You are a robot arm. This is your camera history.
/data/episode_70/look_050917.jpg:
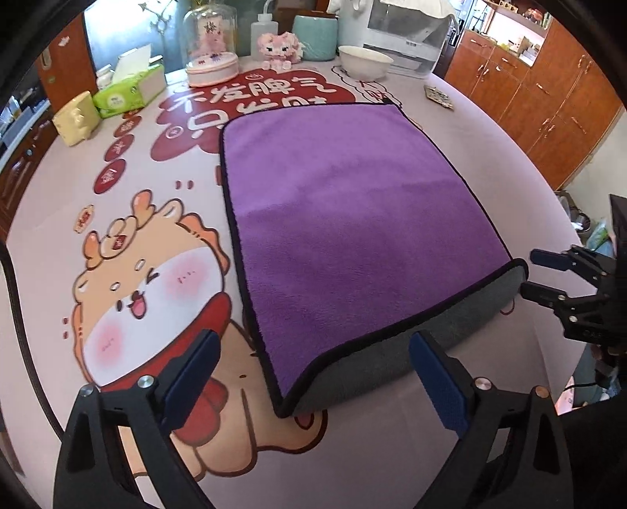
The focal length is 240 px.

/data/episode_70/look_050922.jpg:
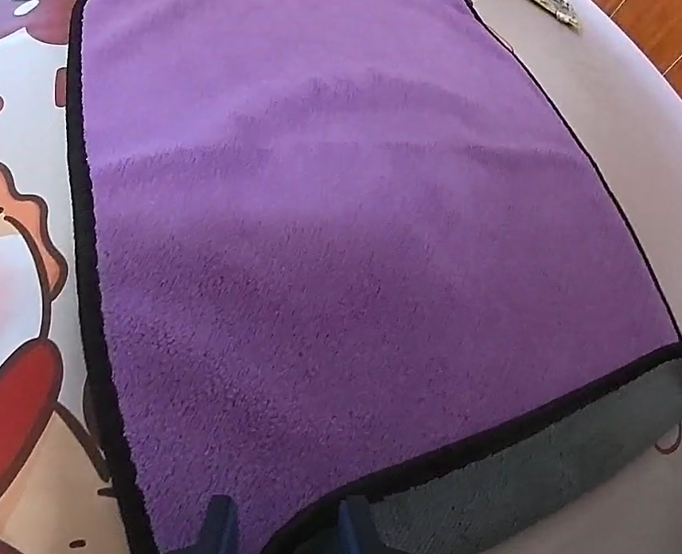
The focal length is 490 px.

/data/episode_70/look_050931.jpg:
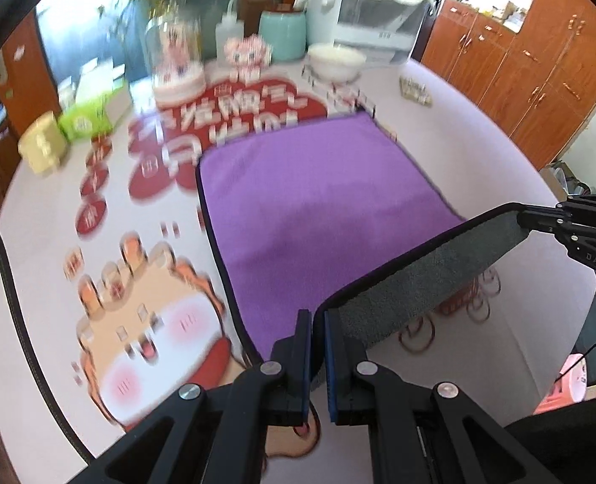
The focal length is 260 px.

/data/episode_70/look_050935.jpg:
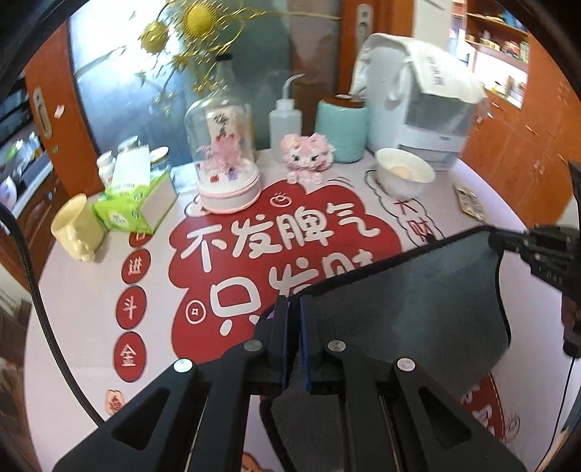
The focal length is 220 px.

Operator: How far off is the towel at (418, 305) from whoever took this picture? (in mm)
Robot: 210
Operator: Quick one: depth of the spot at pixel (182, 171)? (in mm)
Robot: 429
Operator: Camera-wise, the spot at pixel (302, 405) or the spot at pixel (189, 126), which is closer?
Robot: spot at pixel (302, 405)
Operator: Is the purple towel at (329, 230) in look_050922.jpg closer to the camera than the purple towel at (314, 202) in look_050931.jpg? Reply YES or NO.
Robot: YES.
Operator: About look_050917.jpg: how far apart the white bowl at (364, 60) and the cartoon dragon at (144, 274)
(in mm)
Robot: 486
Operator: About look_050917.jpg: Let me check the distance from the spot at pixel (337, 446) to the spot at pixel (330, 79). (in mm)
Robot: 540
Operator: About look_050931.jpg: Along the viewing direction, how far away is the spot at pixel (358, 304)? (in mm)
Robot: 137
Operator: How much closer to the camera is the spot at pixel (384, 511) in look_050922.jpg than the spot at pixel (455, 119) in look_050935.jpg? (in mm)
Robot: 210
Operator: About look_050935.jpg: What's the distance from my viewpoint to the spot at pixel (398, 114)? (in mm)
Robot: 326
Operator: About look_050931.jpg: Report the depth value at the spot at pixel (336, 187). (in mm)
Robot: 301
